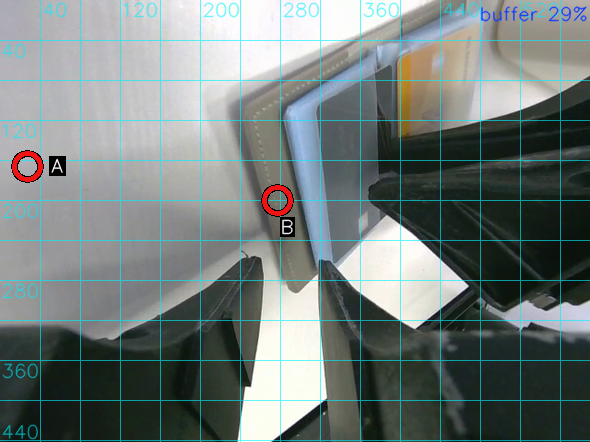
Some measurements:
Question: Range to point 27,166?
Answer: Point 27,166 sits 9.6 centimetres from the camera.

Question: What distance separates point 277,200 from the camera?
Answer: From the lens, point 277,200 is about 14.7 centimetres away.

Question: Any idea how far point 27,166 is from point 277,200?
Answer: The direct distance between point 27,166 and point 277,200 works out to 8.2 centimetres.

